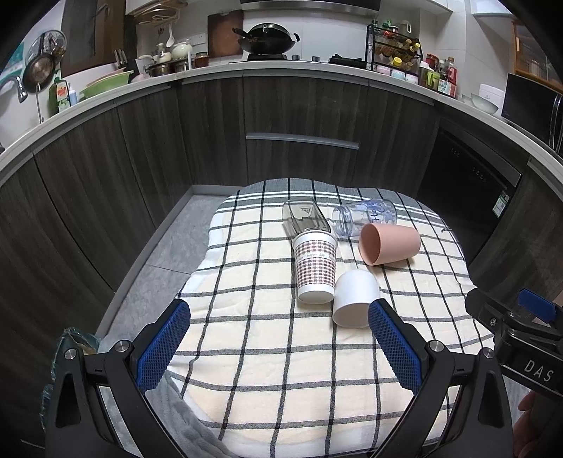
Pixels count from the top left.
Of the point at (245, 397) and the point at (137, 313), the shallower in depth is the point at (245, 397).
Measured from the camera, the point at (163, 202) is 103.9cm away.
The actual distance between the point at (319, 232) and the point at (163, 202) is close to 100.7cm.
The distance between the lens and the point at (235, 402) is 20.7cm.
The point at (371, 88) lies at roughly 76.4cm from the camera.
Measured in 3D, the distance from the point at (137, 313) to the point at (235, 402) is 80.1cm.
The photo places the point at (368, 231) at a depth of 37.0cm.
